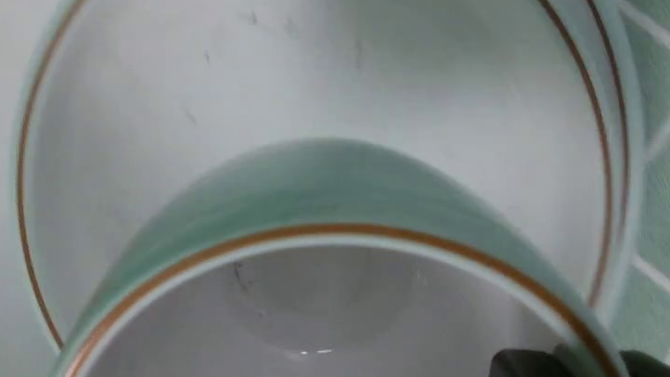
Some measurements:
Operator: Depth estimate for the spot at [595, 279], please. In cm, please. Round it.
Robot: roughly 22 cm
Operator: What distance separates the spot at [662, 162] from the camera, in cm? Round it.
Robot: roughly 23 cm
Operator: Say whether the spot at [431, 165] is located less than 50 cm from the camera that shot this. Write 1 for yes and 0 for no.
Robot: 1
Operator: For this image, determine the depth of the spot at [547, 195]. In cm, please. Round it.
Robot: roughly 22 cm
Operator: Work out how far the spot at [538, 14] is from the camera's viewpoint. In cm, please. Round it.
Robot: roughly 21 cm
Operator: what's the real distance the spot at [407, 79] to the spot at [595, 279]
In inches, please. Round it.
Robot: roughly 3 in
